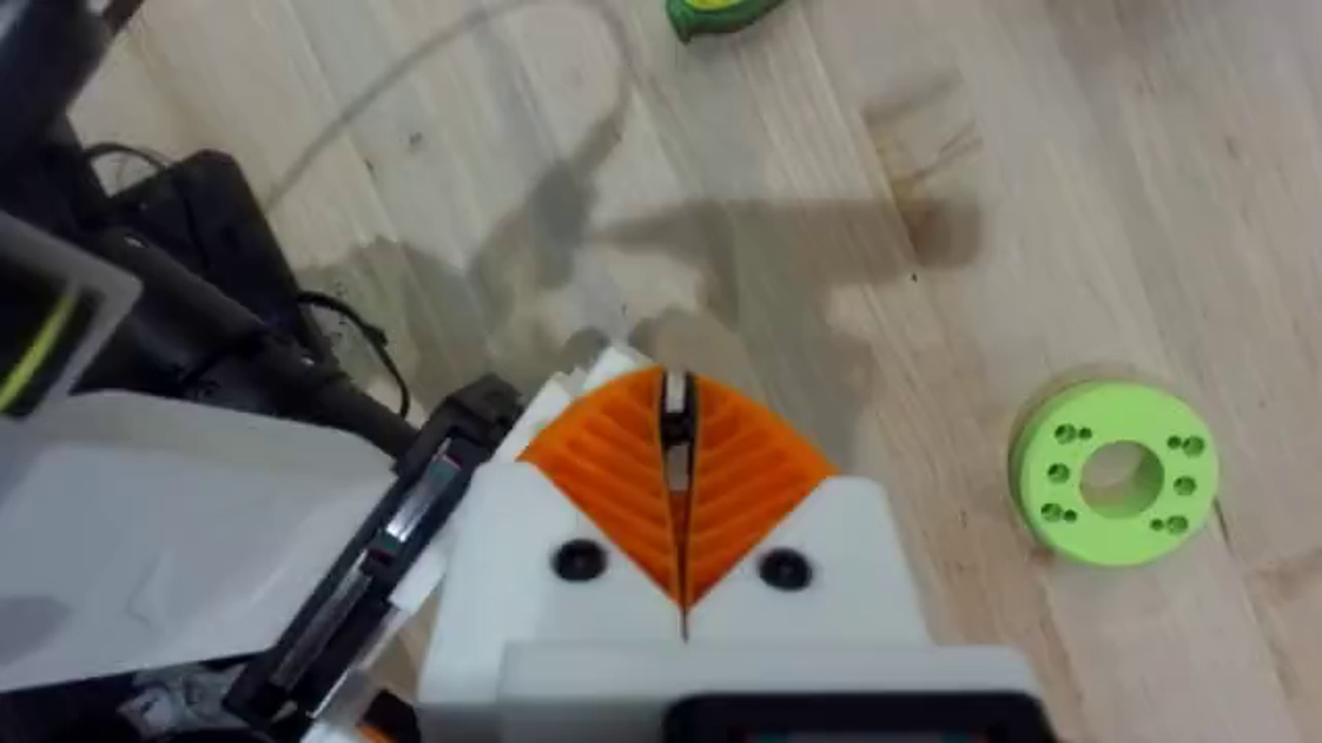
[request] How wide is the round green disc where the fingers would close on it? Answer in centimeters. Digits only.
[reply] 9.2
